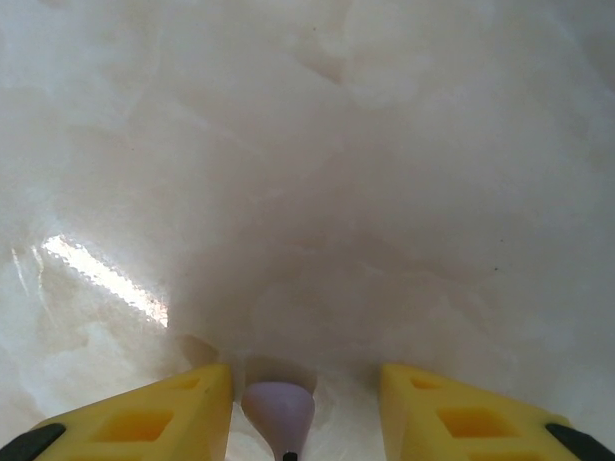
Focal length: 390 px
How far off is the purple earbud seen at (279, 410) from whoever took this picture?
roughly 0.085 m
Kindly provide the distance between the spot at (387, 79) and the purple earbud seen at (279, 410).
roughly 0.073 m
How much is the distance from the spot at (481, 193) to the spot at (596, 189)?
roughly 0.024 m
